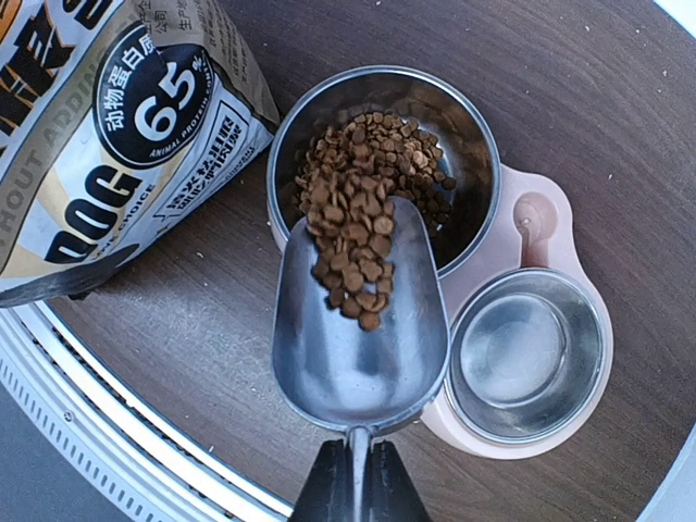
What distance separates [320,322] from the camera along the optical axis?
0.485ft

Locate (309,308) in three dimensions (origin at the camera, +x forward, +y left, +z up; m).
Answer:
(0.150, 0.018, -0.020)

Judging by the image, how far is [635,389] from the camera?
0.837 ft

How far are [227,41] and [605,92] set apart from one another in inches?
13.27

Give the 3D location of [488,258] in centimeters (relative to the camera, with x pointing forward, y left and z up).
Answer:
(21.6, -8.3, 0.0)

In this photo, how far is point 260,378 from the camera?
0.865ft

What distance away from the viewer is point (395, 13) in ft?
0.95

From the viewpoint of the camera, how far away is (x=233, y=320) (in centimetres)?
26.8

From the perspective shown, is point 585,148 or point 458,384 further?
point 585,148

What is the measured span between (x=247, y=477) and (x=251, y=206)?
220mm

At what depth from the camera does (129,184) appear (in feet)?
0.51

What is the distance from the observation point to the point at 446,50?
0.28 m

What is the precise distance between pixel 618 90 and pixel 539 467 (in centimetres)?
36.4

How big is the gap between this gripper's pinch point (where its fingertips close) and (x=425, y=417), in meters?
0.17

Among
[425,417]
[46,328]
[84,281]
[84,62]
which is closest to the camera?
[84,62]

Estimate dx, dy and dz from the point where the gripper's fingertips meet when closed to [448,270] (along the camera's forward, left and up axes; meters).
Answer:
(0.113, -0.052, 0.048)

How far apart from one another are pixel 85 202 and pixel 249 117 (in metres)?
0.12

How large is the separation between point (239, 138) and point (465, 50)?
213mm

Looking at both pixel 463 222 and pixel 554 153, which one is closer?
pixel 463 222

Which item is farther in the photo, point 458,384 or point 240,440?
point 240,440

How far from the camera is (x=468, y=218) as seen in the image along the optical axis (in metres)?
0.22

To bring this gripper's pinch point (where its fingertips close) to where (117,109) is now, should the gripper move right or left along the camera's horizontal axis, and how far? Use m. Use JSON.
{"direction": "left", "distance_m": 0.100}

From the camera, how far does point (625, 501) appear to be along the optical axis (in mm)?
245

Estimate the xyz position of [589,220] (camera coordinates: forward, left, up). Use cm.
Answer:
(26.9, -20.1, 3.2)

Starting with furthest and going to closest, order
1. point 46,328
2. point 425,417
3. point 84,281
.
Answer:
point 46,328
point 425,417
point 84,281

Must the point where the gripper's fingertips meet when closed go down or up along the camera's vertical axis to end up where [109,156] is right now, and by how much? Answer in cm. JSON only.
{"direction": "up", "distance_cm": 9.9}

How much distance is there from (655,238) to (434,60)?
26.3 cm
